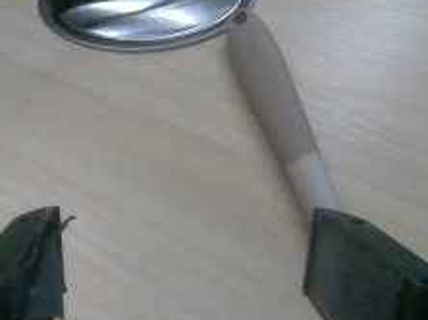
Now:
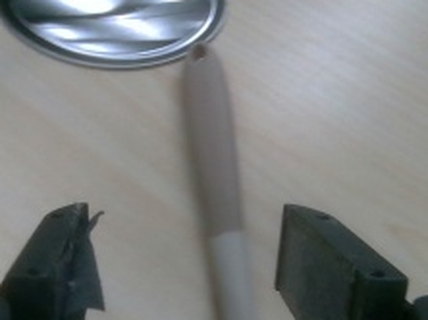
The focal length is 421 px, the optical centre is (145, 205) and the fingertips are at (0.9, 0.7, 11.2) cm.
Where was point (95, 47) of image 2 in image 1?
[140, 34]
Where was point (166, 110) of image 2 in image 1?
[218, 74]
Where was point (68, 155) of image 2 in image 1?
[133, 123]
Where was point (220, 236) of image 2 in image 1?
[296, 161]
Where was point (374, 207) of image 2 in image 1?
out of view
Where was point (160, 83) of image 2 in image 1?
[207, 54]
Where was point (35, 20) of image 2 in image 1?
[85, 25]
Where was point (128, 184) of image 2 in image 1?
[195, 138]
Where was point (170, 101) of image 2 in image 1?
[220, 66]
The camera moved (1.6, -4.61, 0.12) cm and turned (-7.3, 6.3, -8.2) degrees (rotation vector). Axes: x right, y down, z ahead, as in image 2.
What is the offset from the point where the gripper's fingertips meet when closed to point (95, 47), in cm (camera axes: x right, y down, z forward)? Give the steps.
Match in image 1: (140, 34)
Lens distortion: small
Without the rotation = (140, 34) rotated by (7.3, -6.3, 8.2) degrees = (122, -35)
Disparity in y = -35 - 47 = -82 px
Pixels from centre = -35 - 205 = -240 px
Depth = (focal length · move down - pixels from centre · move ahead) / disparity = (421 · (-4.61) - (-240) · 0.12) / (-82) = (-1940.81 - (-28.8)) / (-82) = -1912.01 / (-82) = 23.3 cm
Right of the camera = (x - centre x) · depth / focal length = (95 - 145) · 23.3 / 421 = -2.8 cm
Down from the camera = (y - centre y) · depth / focal length = (47 - 205) · 23.3 / 421 = -8.7 cm
Offset = (right, down, depth) - fingertips = (-2.8, -8.7, 23.3) - (0.9, 0.7, 11.2) = (-3.7, -9.4, 12.1) cm
Between the fingers? no
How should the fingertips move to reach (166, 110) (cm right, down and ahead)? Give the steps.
Match in image 1: (218, 74)
Lens distortion: small
Without the rotation = (218, 74) rotated by (7.3, -6.3, 8.2) degrees = (196, 24)
Disparity in y = 24 - 110 = -86 px
Pixels from centre = 24 - 205 = -181 px
Depth = (focal length · move down - pixels from centre · move ahead) / disparity = (421 · (-4.61) - (-181) · 0.12) / (-86) = (-1940.81 - (-21.72)) / (-86) = -1919.09 / (-86) = 22.3 cm
Right of the camera = (x - centre x) · depth / focal length = (166 - 145) · 22.3 / 421 = 1.1 cm
Down from the camera = (y - centre y) · depth / focal length = (110 - 205) · 22.3 / 421 = -5.0 cm
Offset = (right, down, depth) - fingertips = (1.1, -5.0, 22.3) - (0.9, 0.7, 11.2) = (0.2, -5.7, 11.1) cm
Between the fingers? no
